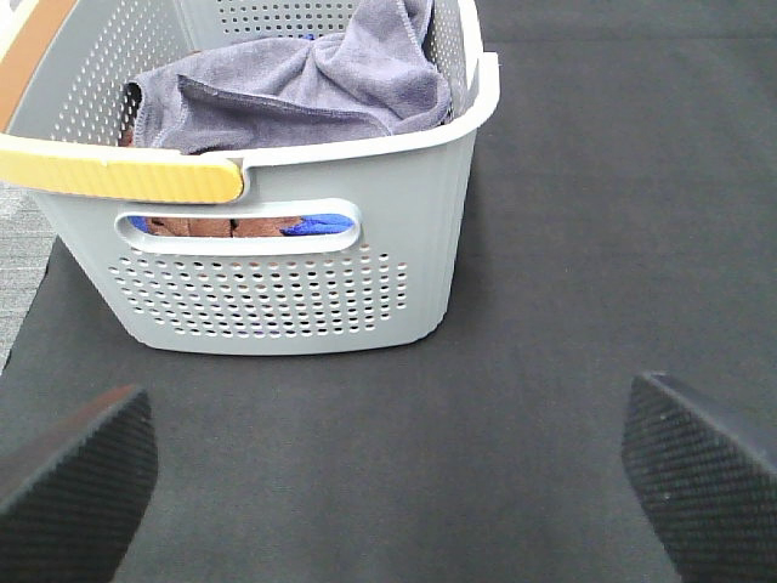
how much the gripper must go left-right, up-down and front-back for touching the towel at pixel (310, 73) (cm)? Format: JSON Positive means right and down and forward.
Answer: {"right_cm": -5.7, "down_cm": -4.4, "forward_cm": 42.7}
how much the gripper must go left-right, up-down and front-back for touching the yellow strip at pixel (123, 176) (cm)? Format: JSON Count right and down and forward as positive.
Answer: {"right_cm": -11.4, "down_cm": -1.4, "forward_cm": 16.4}
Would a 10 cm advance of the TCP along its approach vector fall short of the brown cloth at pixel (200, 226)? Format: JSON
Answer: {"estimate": true}
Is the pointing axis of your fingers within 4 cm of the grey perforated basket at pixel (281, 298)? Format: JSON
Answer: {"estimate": false}
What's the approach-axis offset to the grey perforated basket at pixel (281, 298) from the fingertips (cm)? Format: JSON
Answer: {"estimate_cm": 22.3}
